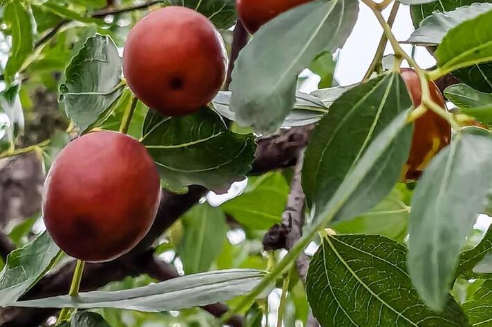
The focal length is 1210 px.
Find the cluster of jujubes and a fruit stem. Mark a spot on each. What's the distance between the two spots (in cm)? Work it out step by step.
Cluster of jujubes: at (197, 46), depth ≈ 29.6 cm
Fruit stem: at (72, 291), depth ≈ 31.5 cm
Offset in the image plane ≈ 7.2 cm
Depth offset = 31.5 − 29.6 = 1.9 cm
Distance = √(offset in the image plane² + depth offset²) = √(7.2² + 1.9²) = 7.4 cm
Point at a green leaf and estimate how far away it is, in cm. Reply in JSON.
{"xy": [161, 293], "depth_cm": 30.2}
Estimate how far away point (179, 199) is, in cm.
44.7
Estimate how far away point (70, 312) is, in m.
0.314
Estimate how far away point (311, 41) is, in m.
0.271
